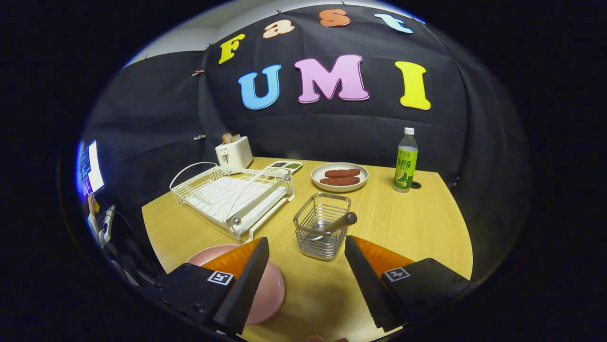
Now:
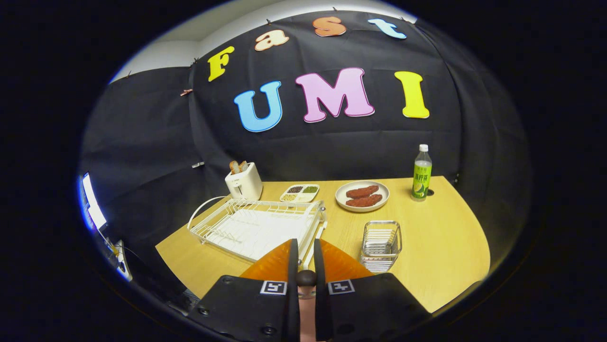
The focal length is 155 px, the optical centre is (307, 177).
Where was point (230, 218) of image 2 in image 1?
[211, 183]
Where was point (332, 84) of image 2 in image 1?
[328, 69]
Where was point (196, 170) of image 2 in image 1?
[196, 142]
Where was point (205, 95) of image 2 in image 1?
[214, 76]
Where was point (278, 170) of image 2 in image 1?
[270, 147]
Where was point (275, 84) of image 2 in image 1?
[276, 67]
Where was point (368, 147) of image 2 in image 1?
[359, 131]
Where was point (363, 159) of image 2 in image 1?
[353, 144]
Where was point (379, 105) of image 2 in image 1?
[375, 91]
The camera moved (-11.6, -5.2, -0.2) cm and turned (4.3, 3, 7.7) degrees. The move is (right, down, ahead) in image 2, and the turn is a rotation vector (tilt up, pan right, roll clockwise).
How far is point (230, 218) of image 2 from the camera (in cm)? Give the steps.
In image 1: (211, 183)
Lens distortion: too large to triangulate
Depth ≈ 54.6 cm
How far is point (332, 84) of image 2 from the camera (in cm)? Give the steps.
In image 1: (328, 69)
Lens distortion: too large to triangulate
Depth ≈ 58.7 cm
